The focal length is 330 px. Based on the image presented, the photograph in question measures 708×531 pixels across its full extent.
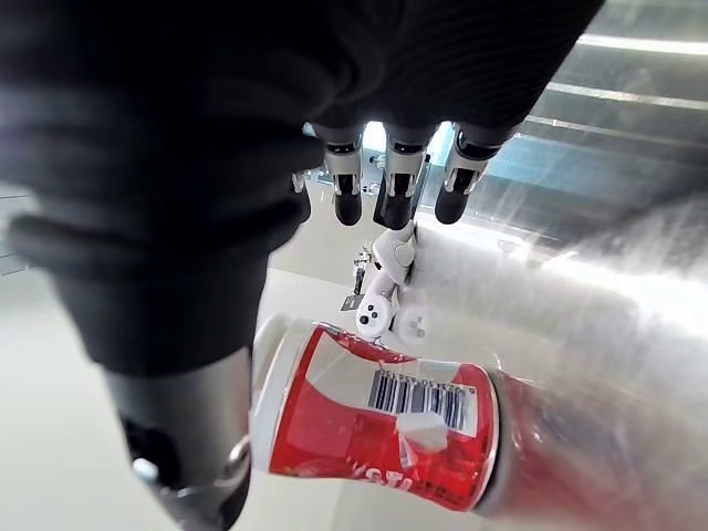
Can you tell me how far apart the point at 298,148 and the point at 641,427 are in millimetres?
177

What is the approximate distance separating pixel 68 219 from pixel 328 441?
107 mm

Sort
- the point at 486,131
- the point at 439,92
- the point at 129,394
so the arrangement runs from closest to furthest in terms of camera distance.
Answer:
the point at 129,394 < the point at 439,92 < the point at 486,131

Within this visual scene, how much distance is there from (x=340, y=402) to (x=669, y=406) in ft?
0.44

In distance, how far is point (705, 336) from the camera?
13.6 cm

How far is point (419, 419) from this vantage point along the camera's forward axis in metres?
0.13

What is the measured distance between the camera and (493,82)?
0.08 m

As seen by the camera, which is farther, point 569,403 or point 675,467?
point 569,403

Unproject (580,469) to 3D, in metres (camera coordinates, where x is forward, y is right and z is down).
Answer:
(0.147, 0.104, 0.085)

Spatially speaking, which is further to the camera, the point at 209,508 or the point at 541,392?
the point at 541,392

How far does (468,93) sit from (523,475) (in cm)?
15.7

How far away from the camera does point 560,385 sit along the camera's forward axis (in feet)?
0.59

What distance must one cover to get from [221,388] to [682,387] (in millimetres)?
177

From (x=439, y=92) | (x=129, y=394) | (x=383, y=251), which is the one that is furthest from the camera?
(x=383, y=251)

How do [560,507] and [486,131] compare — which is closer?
[486,131]

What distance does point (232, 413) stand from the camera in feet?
0.23

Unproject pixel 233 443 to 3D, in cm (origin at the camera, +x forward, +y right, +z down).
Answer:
(7.3, -2.4, 3.6)

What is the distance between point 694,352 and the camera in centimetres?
13.7

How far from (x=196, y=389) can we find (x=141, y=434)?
0.048 ft

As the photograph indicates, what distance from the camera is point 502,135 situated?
0.357 ft

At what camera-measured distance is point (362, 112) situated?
9.6 cm

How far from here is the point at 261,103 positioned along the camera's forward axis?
5.0 centimetres

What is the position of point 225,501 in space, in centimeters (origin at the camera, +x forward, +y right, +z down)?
(7.6, -2.7, 5.1)
